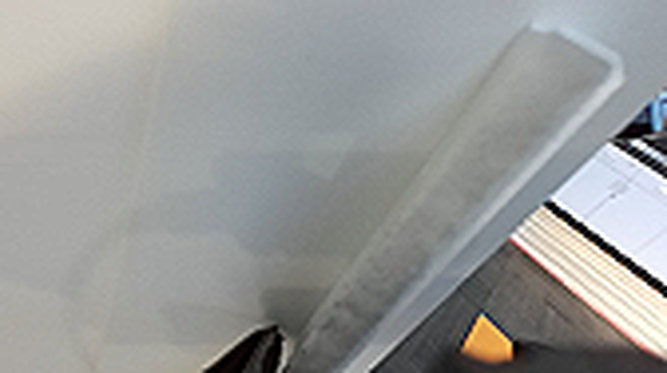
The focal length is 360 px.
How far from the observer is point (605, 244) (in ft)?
10.707

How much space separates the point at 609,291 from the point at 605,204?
2.860 ft

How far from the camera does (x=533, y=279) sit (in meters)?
2.397

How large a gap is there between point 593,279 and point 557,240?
0.446 m

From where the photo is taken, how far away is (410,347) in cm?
145.0

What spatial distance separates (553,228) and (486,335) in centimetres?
219.0

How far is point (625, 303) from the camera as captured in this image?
274.4cm

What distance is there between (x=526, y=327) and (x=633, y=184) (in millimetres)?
2110

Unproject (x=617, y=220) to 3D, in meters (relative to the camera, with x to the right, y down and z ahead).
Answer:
(2.591, 0.214, 3.176)

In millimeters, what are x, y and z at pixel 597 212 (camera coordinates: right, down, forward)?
(2492, 148, 3282)

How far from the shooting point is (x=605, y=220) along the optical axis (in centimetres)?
324.3

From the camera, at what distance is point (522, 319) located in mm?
1958

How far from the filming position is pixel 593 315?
7.853 ft

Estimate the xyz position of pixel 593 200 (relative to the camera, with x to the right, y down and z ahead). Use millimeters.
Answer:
(2472, 37, 3305)

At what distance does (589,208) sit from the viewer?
10.928 ft

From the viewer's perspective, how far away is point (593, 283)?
9.129 feet
